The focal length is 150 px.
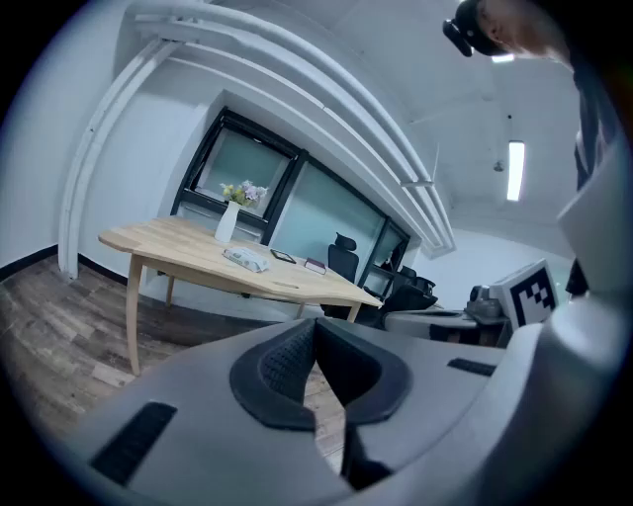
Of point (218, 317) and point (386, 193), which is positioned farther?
point (386, 193)

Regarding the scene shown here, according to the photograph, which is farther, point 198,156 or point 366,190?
point 366,190

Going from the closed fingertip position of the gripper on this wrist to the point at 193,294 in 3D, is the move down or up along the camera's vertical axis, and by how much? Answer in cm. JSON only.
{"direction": "down", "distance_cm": 36.4}

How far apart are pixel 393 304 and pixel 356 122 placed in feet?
5.535

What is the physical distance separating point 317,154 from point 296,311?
1770mm

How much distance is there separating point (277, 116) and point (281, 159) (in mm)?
490

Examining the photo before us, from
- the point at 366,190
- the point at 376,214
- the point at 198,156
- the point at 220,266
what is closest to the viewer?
the point at 220,266

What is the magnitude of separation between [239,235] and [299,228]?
660 millimetres

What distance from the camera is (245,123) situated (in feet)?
3.497

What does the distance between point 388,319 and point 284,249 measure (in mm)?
1600

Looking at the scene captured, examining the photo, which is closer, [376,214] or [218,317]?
[218,317]

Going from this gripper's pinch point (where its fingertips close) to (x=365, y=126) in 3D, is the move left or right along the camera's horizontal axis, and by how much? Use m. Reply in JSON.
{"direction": "right", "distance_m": 0.422}

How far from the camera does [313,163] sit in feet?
5.070

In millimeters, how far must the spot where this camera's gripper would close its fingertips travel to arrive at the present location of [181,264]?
500

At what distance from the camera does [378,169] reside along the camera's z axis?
5.165 feet

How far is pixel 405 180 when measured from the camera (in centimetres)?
154.8

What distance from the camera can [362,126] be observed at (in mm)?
1037

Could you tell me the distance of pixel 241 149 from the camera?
122.7 cm

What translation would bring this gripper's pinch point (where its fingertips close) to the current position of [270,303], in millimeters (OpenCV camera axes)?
(-518, 569, 1494)

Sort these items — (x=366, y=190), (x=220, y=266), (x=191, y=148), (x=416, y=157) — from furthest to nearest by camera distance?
(x=366, y=190) > (x=416, y=157) > (x=191, y=148) > (x=220, y=266)

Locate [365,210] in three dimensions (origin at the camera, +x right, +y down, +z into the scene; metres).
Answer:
(0.764, -0.589, 2.163)

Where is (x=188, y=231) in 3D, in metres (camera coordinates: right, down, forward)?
(-0.672, -0.095, 0.647)

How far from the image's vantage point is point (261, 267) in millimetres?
588

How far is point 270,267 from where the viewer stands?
2.397 feet

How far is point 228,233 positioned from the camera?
0.789m

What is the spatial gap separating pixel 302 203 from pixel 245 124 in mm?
1001

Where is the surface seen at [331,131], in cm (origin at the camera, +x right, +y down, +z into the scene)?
(16.2, -115.1, 122.7)
